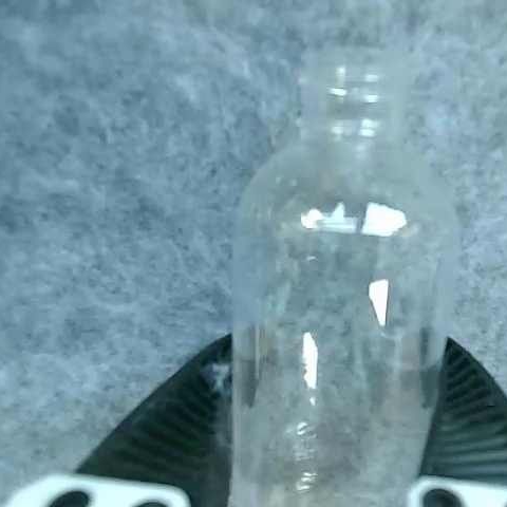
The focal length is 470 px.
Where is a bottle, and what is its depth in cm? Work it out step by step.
Pixel: (346, 243)
Opposite edges: (233, 276), (453, 279)
Apparent span = √((453 - 233)² + (279 - 276)²) = 220 px
True span ≈ 5.0 cm
Depth = focal length · true span / apparent span = 470 · 5.0 / 220 = 10.7 cm
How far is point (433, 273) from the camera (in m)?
0.107
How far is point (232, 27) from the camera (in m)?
0.095
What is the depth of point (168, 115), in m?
0.099
